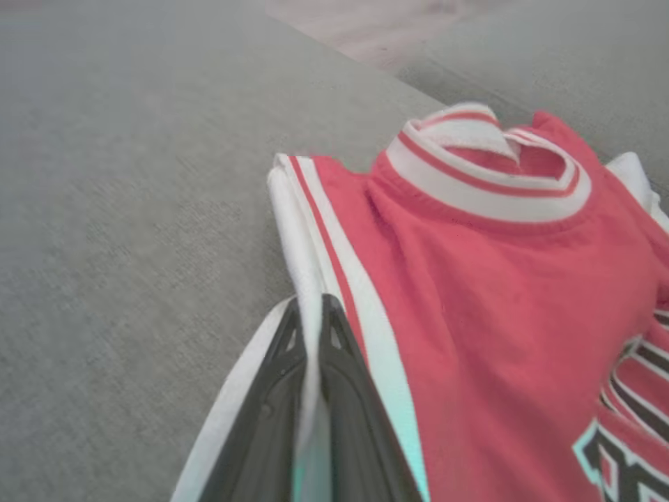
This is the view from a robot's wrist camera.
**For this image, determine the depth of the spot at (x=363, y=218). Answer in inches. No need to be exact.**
Looks like 5 inches.

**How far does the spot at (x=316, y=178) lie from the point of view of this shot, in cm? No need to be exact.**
14 centimetres or so.

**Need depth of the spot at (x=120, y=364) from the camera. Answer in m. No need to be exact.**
Roughly 0.11 metres.

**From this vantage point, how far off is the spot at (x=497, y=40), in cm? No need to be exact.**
The spot at (x=497, y=40) sits about 47 centimetres away.

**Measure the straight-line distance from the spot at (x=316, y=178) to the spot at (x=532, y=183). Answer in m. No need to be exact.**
Looks like 0.09 metres.

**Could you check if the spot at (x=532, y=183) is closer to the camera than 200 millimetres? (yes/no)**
Yes

